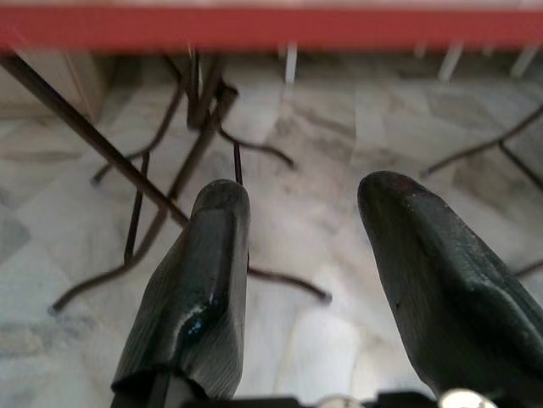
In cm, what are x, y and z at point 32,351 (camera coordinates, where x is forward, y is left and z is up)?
(72.7, 50.3, -31.7)

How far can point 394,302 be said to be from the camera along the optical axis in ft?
0.253

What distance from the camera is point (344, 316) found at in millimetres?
805

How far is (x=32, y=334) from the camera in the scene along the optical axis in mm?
749

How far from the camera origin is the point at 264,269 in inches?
34.47

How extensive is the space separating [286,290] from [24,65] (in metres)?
0.665

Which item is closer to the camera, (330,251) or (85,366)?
(85,366)

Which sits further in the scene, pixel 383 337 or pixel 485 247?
pixel 383 337

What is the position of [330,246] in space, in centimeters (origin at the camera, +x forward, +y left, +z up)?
(93.1, -16.0, -12.1)

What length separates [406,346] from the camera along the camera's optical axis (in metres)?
0.073

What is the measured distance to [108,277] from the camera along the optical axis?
723 mm

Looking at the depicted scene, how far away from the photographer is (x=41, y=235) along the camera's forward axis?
35.77 inches

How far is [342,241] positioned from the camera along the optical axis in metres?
0.944

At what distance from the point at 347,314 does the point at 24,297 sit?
757 millimetres

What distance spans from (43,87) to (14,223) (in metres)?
0.686

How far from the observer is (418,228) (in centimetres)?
6.8

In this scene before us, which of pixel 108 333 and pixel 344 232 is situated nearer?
pixel 108 333

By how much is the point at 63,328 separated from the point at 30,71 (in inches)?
23.13

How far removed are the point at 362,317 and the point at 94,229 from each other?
2.390 feet

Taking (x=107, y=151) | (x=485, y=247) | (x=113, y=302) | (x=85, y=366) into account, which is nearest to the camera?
(x=485, y=247)

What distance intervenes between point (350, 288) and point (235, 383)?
826mm

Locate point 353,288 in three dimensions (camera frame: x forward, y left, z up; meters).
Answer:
(0.853, -0.204, -0.216)

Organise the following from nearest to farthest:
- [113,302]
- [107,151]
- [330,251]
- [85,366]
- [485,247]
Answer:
[485,247] → [107,151] → [85,366] → [113,302] → [330,251]
